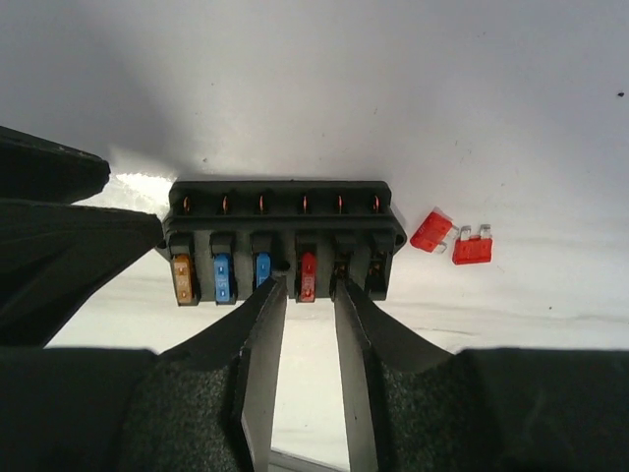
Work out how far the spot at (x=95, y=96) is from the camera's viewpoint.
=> Roughly 14.5 centimeters from the viewpoint.
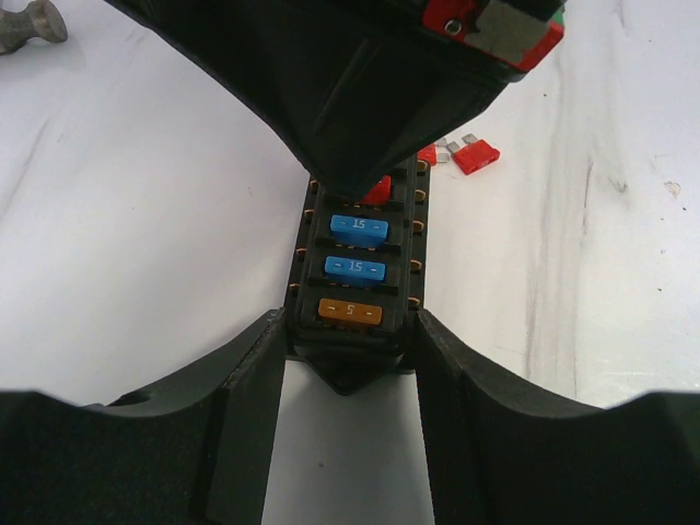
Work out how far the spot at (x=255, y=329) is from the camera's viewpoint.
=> Roughly 11.9 centimeters from the viewpoint.
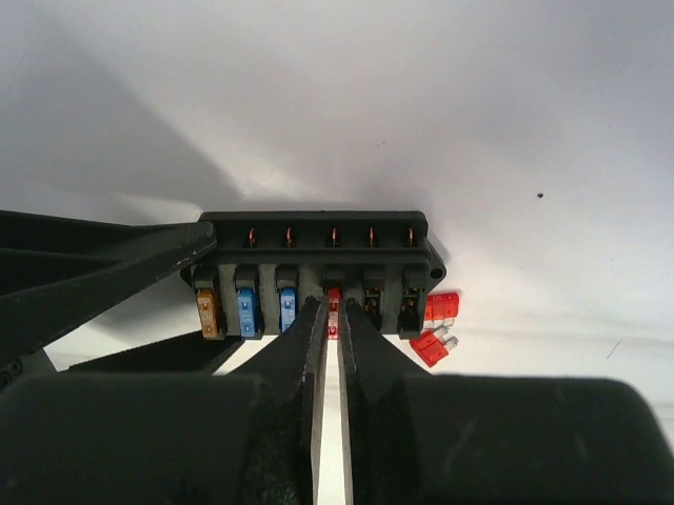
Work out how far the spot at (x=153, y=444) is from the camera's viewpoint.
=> Roughly 3.0 centimeters from the viewpoint.
